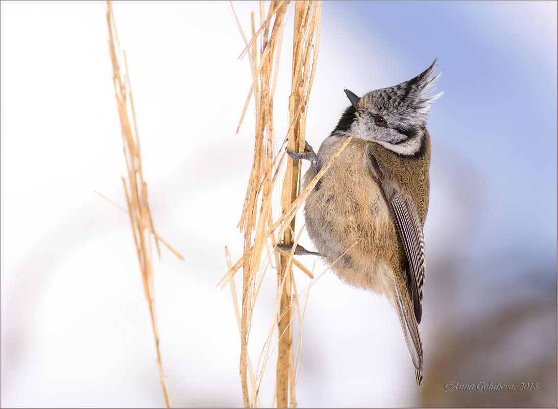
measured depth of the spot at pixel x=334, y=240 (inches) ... 9.0
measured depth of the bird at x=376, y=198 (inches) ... 8.9
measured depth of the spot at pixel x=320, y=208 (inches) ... 8.9
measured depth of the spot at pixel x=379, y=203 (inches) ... 8.9
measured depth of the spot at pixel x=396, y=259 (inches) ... 9.2
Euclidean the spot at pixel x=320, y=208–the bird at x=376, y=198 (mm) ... 19
